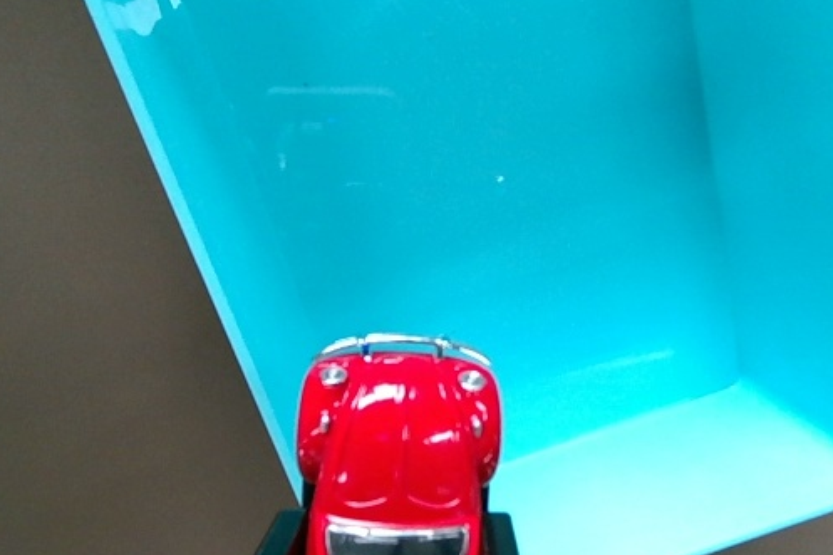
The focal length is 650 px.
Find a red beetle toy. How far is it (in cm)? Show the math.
Pixel: (399, 420)
Opposite edges: (309, 523), (482, 525)
Size in pixels = sqrt((482 - 309)^2 + (525 - 523)^2) = 173 px
Actual size ≈ 3.5 cm
Distance from the camera = focal length * actual size / size in pixels = 650 * 3.5 / 173 = 13.2 cm
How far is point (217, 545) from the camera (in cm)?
35.6
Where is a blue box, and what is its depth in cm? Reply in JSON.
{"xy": [572, 141], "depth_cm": 31.8}
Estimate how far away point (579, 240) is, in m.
0.335
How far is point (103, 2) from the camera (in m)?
0.185
